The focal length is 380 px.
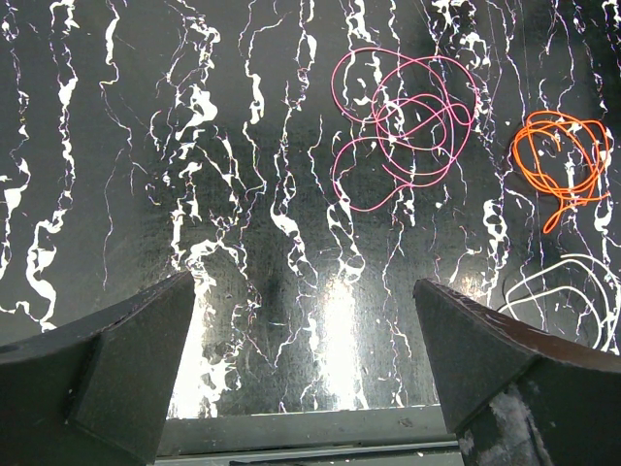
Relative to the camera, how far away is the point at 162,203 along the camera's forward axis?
35.2 cm

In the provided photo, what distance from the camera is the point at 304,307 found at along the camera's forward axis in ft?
1.171

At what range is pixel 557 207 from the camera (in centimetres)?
40.4

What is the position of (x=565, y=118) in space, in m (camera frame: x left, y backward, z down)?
(-0.284, -0.419, -0.132)

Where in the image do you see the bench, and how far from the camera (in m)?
(146,146), 0.356 m

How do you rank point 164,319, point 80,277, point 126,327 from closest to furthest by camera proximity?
point 126,327 → point 164,319 → point 80,277

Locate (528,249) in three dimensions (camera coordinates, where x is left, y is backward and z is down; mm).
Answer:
(-227, -393, 13)

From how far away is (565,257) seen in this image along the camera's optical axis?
39.8 centimetres

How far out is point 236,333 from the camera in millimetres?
346

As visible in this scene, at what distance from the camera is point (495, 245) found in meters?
0.389

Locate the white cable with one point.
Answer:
[567, 259]

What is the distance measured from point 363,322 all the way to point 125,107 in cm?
30.7

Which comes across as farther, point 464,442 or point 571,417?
point 464,442

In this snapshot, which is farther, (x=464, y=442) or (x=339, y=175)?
(x=339, y=175)

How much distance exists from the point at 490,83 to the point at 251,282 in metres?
0.334

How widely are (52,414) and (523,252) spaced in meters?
0.422

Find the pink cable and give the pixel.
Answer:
[408,127]

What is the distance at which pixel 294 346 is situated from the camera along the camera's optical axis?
35.1cm

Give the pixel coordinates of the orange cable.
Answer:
(558, 155)

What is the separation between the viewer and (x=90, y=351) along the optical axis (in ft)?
0.249

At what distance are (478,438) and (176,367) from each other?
9.4cm
